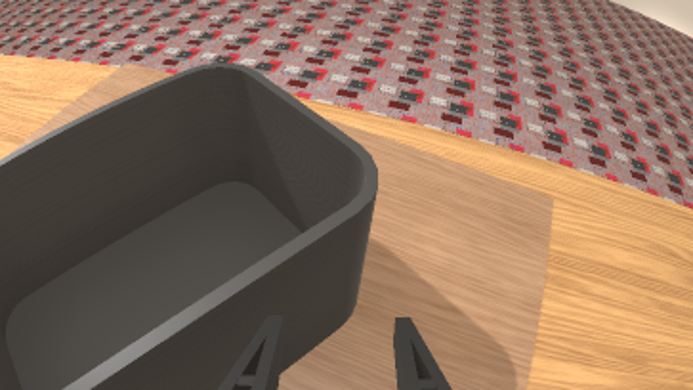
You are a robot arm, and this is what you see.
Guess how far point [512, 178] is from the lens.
roughly 233 millimetres
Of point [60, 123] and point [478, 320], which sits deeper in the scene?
point [60, 123]
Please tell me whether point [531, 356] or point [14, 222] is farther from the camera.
point [531, 356]
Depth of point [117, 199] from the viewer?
roughly 166 millimetres
